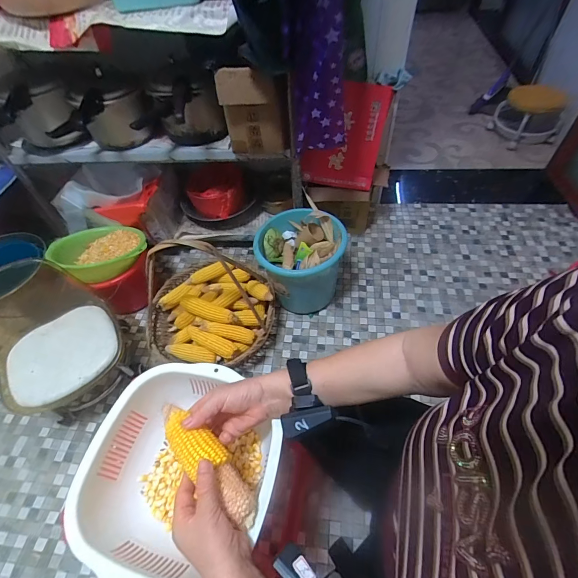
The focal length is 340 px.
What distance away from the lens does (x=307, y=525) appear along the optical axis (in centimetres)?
86.0

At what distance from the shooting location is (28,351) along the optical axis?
0.96 m

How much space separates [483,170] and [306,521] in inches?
61.49

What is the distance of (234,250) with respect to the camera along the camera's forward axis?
4.651 feet

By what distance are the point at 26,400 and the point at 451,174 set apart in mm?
1778

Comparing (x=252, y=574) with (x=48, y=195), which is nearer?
(x=252, y=574)

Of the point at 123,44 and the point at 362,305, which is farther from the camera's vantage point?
the point at 362,305

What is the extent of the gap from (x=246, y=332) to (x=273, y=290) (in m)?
0.18

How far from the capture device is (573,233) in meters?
1.24

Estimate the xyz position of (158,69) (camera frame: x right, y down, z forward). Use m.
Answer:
(-0.339, -0.568, 0.860)

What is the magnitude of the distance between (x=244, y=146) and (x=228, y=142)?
0.210 ft

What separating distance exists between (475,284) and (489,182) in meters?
0.60

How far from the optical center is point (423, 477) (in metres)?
0.30

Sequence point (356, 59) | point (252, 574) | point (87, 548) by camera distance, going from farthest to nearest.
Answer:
point (356, 59) > point (87, 548) > point (252, 574)

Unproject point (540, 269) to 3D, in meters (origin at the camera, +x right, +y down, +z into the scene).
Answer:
(0.888, -0.069, 1.195)

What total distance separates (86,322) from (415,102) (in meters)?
1.85

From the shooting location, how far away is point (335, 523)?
865 millimetres

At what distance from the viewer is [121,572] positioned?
377mm

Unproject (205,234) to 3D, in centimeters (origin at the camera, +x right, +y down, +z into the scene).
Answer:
(-33.8, -21.9, 134.1)

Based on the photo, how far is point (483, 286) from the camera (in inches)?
46.82

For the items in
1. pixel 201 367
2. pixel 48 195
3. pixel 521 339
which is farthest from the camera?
pixel 48 195

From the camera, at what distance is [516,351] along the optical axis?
10.23 inches
